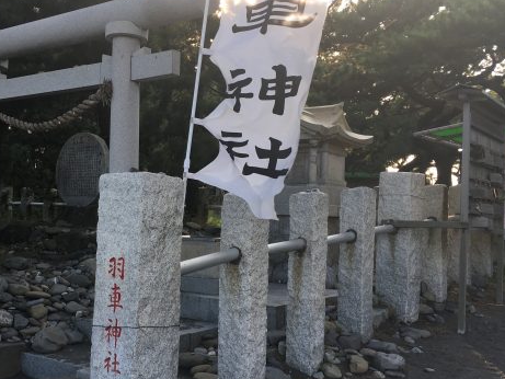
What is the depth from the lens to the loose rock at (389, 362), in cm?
480.1
